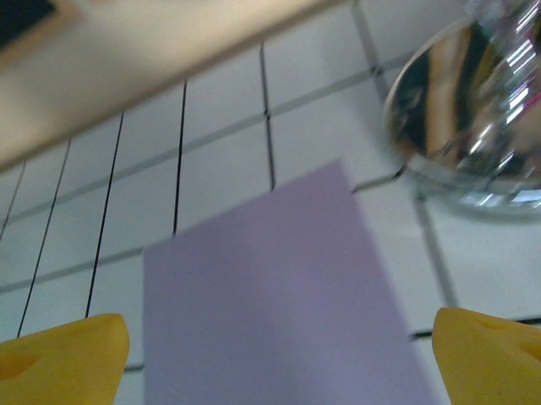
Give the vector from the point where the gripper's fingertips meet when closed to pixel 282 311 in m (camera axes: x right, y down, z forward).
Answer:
(0.006, 0.036, 0.129)

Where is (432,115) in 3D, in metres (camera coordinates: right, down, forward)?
(0.102, -0.058, 0.210)

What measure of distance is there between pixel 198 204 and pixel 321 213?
11.6cm

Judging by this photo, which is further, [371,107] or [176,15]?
[176,15]

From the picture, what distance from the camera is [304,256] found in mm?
231

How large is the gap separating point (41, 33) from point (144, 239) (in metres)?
0.260

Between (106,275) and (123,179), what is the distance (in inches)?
4.21

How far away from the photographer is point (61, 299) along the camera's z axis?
0.331 metres

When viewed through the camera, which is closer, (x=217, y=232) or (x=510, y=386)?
(x=510, y=386)

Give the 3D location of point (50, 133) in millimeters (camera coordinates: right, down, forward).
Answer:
(-321, -106, 483)

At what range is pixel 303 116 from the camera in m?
0.283

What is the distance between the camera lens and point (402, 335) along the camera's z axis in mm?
185

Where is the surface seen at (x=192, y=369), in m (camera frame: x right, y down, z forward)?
(-0.055, 0.116, 0.235)

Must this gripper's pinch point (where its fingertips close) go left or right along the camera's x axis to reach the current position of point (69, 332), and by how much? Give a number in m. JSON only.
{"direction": "left", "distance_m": 0.050}

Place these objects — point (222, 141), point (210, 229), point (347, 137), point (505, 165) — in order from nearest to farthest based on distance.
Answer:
point (505, 165), point (347, 137), point (210, 229), point (222, 141)

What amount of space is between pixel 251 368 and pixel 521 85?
23.0 centimetres

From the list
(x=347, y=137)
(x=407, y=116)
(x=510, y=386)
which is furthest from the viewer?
(x=347, y=137)

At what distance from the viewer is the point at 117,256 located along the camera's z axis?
1.041ft

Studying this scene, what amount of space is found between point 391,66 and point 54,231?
0.394 metres

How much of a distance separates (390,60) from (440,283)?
0.587 ft

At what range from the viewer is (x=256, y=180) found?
27.7 cm

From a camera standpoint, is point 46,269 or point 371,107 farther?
point 46,269

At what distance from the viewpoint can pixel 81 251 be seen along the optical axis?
13.65 inches

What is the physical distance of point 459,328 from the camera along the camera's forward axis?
0.264 feet

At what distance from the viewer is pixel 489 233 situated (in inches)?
7.34

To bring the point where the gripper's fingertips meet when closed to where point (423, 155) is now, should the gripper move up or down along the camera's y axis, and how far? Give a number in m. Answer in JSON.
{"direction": "up", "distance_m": 0.065}

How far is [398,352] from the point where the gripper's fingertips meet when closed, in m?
0.122
